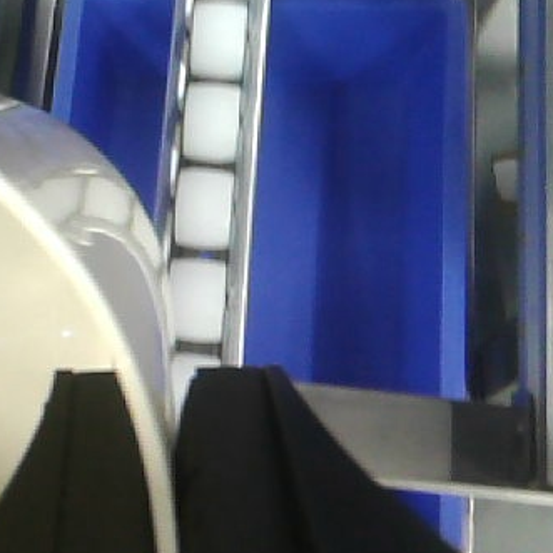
**Question:** Length of the white rollers (cm)? Round it.
**Answer:** 3

**Question:** Edge to edge, how wide is the white rollers (cm)? Round it.
**Answer:** 2

**Question:** Could you estimate how far the white rollers is from the camera (cm)? Round it.
**Answer:** 34

**Question:** What's the camera's distance to the rail (cm)? Round it.
**Answer:** 33

